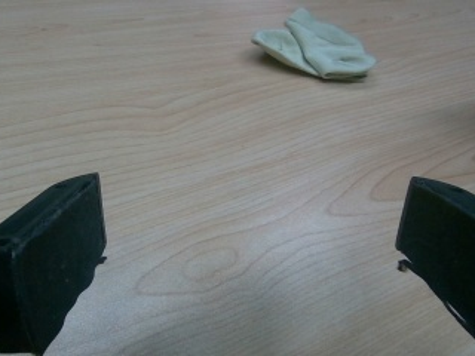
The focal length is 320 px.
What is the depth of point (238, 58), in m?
0.279
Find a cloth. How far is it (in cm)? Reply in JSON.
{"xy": [313, 48], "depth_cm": 27.5}
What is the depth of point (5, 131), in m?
0.187
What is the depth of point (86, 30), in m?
0.300
